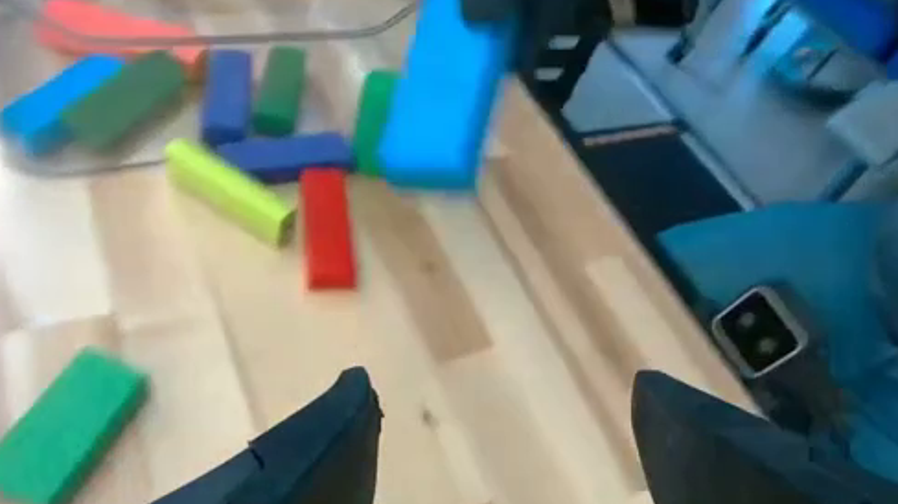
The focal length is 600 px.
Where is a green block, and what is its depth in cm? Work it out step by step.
Location: (34, 469)
Opposite edges: (33, 405), (98, 460)
Apparent size = √((98 - 33)² + (460 - 405)²) = 85 px
True size ≈ 3.2 cm
Depth = focal length × true size / apparent size = 600 × 3.2 / 85 = 22.6 cm
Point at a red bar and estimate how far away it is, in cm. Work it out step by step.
Location: (324, 181)
Opposite edges: (303, 231), (351, 227)
Apparent size = √((351 - 303)² + (231 - 227)²) = 48 px
True size ≈ 2.5 cm
Depth = focal length × true size / apparent size = 600 × 2.5 / 48 = 31.2 cm
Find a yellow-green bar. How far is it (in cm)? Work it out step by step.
Location: (243, 199)
Opposite edges: (166, 150), (290, 230)
Apparent size = √((290 - 166)² + (230 - 150)²) = 148 px
True size ≈ 7.6 cm
Depth = focal length × true size / apparent size = 600 × 7.6 / 148 = 30.8 cm
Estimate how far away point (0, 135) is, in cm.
31.1
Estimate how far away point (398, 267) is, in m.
0.34
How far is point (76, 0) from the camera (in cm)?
35.9
